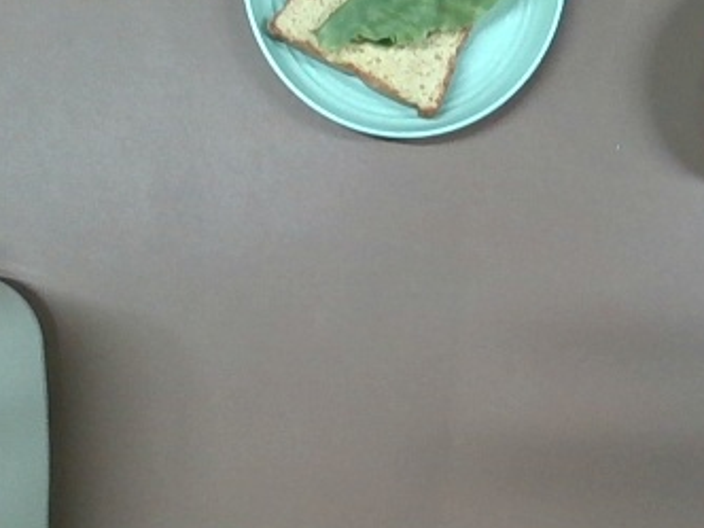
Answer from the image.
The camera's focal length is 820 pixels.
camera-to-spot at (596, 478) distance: 0.544 metres
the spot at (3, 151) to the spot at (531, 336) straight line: 0.368 metres
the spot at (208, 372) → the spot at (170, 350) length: 0.029 metres
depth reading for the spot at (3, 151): 0.569 metres
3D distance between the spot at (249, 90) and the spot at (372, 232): 0.120 metres
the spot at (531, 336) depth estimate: 0.544 metres
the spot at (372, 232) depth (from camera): 0.551 metres
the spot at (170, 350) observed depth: 0.565 metres
